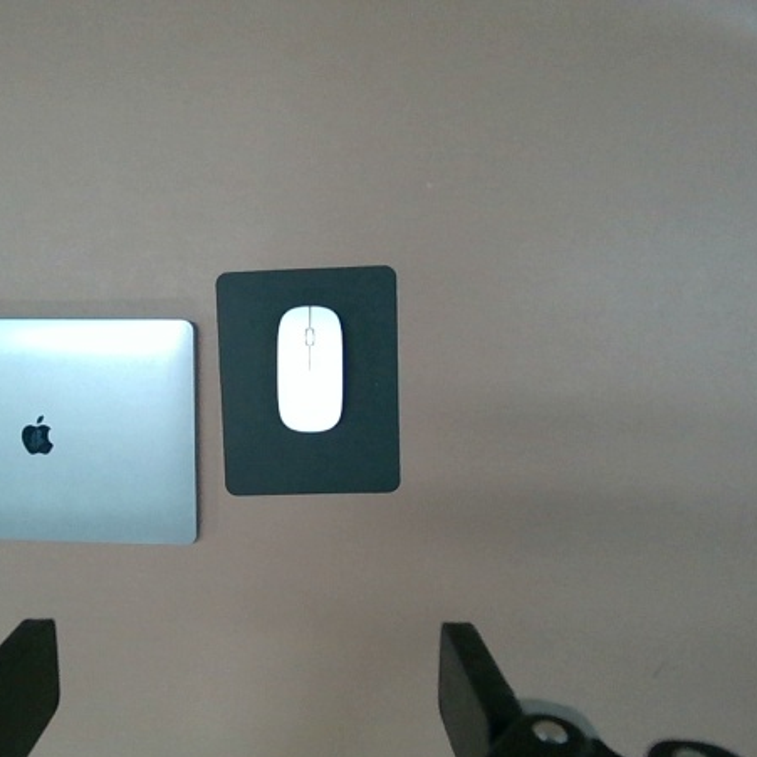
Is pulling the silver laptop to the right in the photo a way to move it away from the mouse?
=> No
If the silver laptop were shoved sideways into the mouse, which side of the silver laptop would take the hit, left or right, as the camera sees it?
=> Right
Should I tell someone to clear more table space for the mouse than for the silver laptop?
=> No
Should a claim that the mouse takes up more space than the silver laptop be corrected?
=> Yes
